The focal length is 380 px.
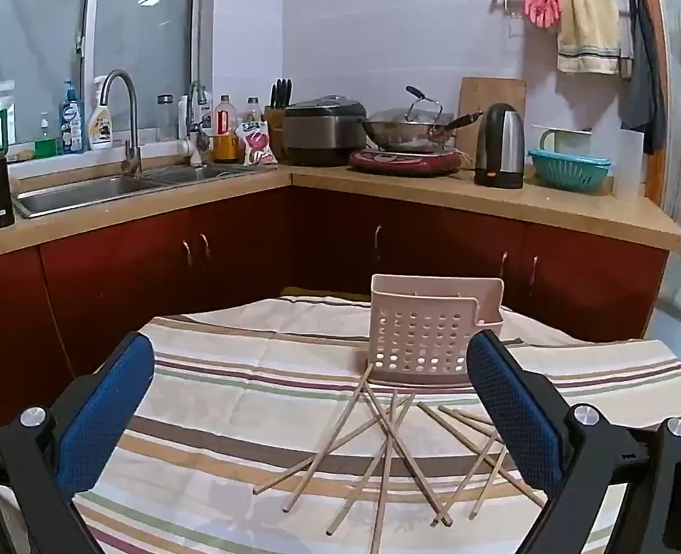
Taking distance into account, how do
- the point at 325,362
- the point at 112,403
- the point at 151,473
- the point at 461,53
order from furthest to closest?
the point at 461,53 → the point at 325,362 → the point at 151,473 → the point at 112,403

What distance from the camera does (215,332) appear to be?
2.087 feet

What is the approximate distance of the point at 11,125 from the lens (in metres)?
0.90

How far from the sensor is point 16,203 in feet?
2.33

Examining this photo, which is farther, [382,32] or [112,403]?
[382,32]

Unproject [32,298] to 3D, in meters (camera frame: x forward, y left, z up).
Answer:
(0.593, 0.627, -0.067)

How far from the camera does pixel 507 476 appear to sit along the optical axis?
0.36 metres

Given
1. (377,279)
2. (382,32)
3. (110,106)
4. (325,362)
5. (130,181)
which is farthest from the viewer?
(382,32)

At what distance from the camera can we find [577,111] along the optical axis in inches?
41.55

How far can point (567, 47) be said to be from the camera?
0.94 m

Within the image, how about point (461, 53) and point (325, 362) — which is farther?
point (461, 53)

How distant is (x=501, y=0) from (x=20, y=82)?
1840 mm

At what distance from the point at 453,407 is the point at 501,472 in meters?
0.13

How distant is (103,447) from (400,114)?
3.799ft

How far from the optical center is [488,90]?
1.20 metres

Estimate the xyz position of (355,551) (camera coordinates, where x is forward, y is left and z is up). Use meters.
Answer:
(0.289, -0.019, -0.260)

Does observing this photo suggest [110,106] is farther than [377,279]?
Yes

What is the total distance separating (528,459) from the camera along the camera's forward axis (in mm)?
78

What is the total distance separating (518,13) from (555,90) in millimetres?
321

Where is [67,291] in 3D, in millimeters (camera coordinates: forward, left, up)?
(662, 581, -50)

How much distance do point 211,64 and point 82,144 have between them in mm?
685

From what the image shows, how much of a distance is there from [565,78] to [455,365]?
1159mm

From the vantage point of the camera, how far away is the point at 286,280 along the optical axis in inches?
50.31
